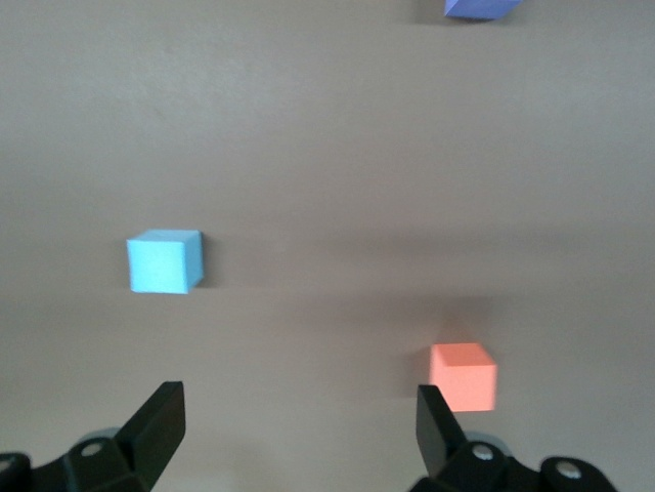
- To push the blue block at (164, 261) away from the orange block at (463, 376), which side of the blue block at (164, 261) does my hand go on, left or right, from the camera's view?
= right
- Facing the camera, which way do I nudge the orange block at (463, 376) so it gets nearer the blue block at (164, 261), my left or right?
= right
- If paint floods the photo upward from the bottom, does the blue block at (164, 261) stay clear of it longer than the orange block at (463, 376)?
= yes
